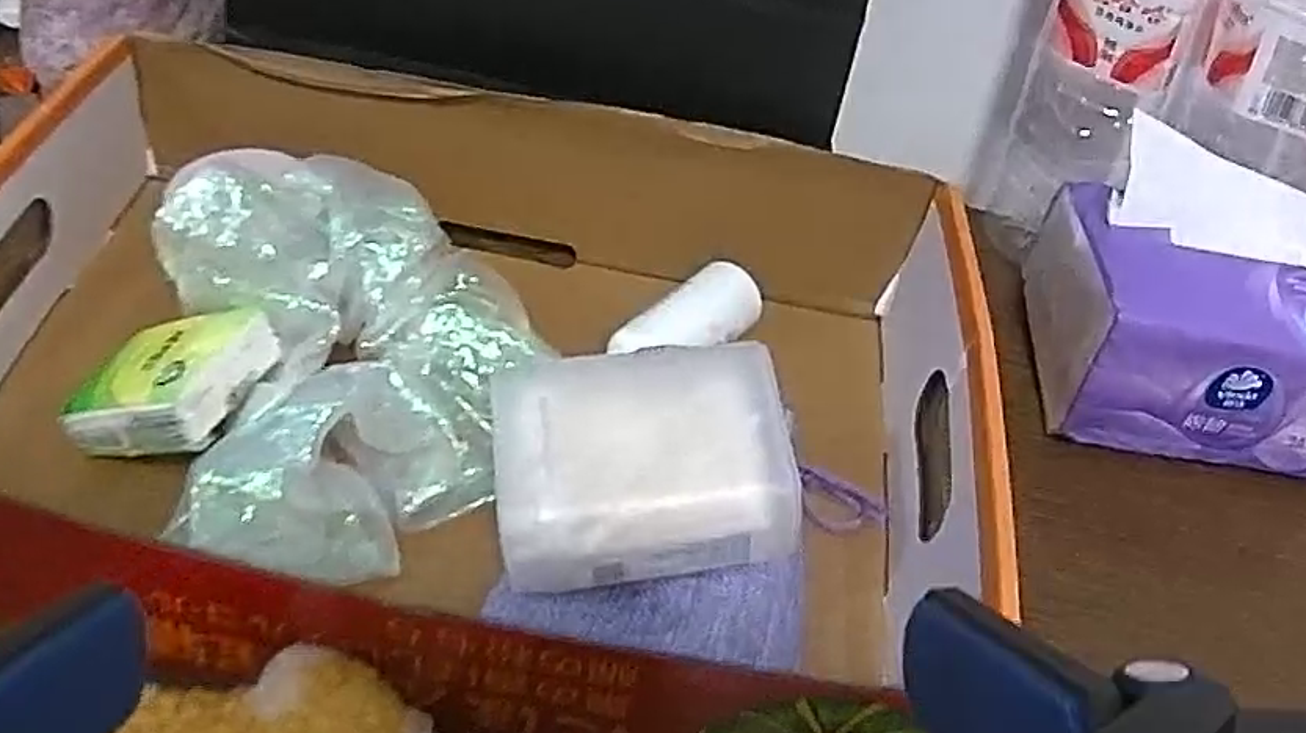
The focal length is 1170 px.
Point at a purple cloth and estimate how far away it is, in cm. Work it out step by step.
Pixel: (667, 608)
Edge pixels: (482, 612), (803, 612)
Apparent span = 803 - 482 = 321 px
Physical span: about 9.6 cm
Distance = focal length * physical span / apparent span = 1170 * 9.6 / 321 = 35.0 cm
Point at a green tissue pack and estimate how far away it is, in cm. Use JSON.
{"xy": [165, 379], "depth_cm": 33.6}
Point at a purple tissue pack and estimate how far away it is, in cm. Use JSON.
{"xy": [1209, 359], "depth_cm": 37.9}
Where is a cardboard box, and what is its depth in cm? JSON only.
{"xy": [972, 379], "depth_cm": 33.9}
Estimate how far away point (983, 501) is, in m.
0.301
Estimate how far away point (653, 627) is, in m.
0.322
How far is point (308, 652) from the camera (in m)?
0.269
